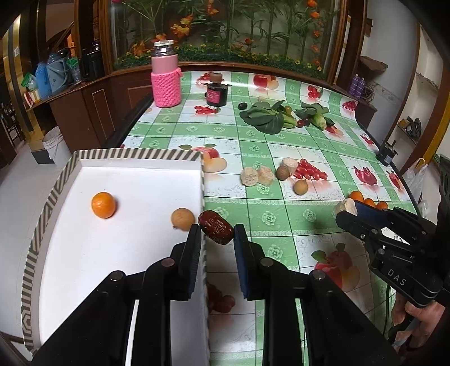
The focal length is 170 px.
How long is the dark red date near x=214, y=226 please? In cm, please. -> 2.8
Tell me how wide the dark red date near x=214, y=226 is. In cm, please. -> 1.6
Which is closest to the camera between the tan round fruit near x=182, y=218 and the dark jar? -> tan round fruit
